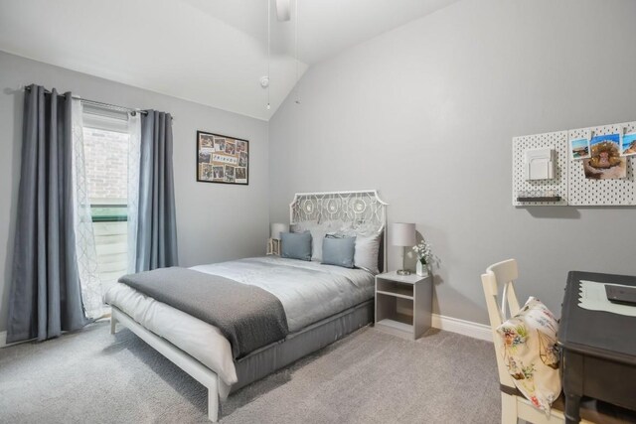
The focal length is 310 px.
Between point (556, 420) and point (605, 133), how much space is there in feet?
7.04

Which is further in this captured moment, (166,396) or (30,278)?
(30,278)

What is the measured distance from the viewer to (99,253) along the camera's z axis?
341 centimetres

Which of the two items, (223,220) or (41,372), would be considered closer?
(41,372)

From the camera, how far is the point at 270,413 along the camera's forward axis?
1831 millimetres

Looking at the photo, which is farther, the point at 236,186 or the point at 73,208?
the point at 236,186

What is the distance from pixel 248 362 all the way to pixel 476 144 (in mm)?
2625

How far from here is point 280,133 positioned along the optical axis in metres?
4.71

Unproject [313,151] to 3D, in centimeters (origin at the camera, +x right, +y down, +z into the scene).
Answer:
(-6, -82, 424)

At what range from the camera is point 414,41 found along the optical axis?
3.24 metres

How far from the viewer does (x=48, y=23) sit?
8.82ft

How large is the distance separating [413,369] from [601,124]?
7.48 ft

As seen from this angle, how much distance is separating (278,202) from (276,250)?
2.69 ft

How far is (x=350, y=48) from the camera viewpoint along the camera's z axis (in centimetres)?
379

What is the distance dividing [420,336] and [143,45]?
3.96m

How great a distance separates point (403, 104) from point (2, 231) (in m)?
3.97

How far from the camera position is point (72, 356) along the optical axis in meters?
2.55

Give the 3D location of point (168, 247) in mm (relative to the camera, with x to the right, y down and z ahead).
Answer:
(-1759, 421, 3678)

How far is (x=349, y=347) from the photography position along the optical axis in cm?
269

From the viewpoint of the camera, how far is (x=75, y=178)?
3.10 m

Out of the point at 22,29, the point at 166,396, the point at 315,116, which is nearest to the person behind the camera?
the point at 166,396

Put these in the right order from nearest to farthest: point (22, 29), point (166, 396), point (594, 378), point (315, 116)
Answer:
point (594, 378) < point (166, 396) < point (22, 29) < point (315, 116)

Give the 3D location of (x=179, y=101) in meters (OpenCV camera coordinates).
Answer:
(-1.73, -1.37, 3.90)
